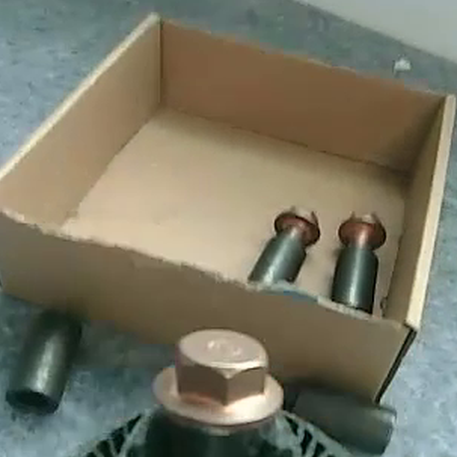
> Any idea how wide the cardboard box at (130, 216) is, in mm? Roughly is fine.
roughly 151 millimeters
